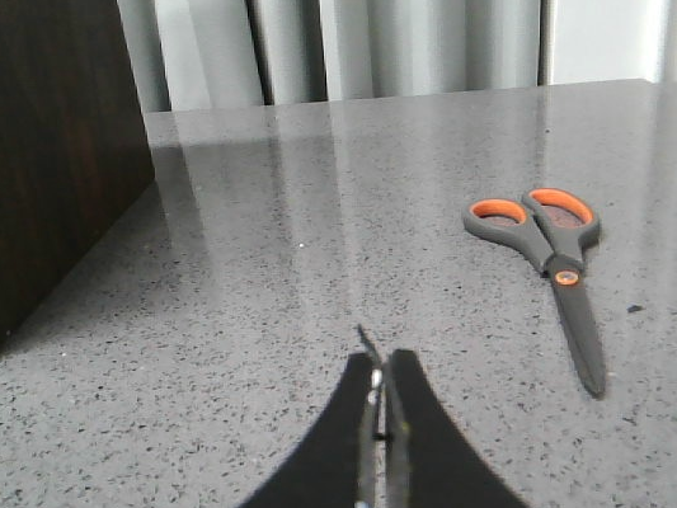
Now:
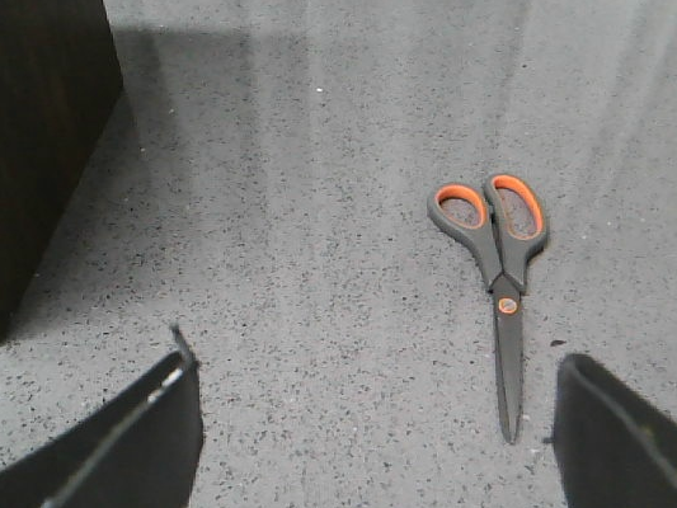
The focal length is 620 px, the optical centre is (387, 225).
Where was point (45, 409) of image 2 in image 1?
[27, 408]
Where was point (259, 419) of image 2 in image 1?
[280, 399]
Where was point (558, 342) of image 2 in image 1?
[636, 308]
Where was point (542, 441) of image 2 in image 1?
[640, 394]
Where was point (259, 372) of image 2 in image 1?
[281, 359]
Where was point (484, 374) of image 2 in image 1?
[551, 341]
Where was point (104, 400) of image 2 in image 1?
[98, 396]
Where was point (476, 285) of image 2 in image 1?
[528, 273]
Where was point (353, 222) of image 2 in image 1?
[384, 241]
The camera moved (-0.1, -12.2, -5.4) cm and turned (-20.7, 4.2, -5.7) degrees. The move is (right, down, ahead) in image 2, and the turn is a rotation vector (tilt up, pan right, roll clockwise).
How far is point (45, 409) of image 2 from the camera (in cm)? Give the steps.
Same point in image 1: (27, 408)
Lens distortion: small
With the camera's turn undone = (27, 408) rotated by (20.7, -4.2, 5.7) degrees = (-30, 143)
Shift in y = 143 − 409 = -266 px
Pixels from centre = 143 − 225 = -82 px
Depth = (focal length × move down − pixels from centre × move ahead) / shift = (620 × (-12.2) − (-82) × (-5.4)) / (-266) = (-7564 − 442.8) / (-266) = -8006.8 / (-266) = 30.1 cm
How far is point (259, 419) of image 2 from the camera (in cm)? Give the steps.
Same point in image 1: (280, 399)
Lens distortion: small
With the camera's turn undone = (280, 399) rotated by (20.7, -4.2, 5.7) degrees = (231, 158)
Shift in y = 158 − 419 = -261 px
Pixels from centre = 158 − 225 = -67 px
Depth = (focal length × move down − pixels from centre × move ahead) / shift = (620 × (-12.2) − (-67) × (-5.4)) / (-261) = (-7564 − 361.8) / (-261) = -7925.8 / (-261) = 30.4 cm
